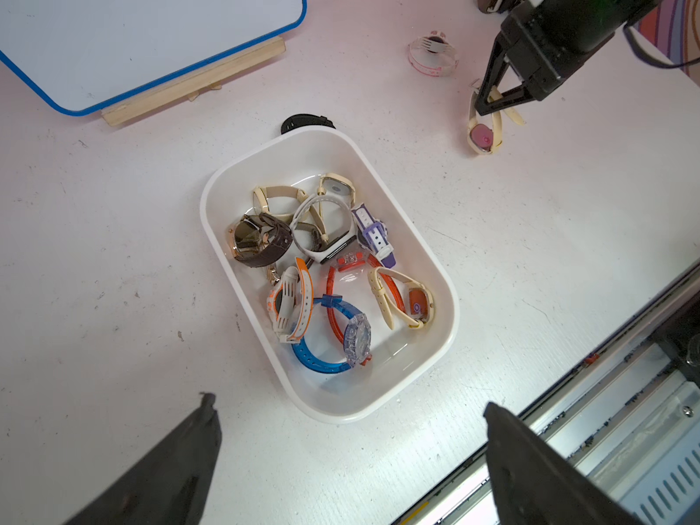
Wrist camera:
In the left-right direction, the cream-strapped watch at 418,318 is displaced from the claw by 0.071 m right.
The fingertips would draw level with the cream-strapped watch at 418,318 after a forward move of 0.176 m.
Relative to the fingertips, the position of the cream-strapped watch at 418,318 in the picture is higher.
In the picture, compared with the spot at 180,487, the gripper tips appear higher.
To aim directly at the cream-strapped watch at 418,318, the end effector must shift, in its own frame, down.
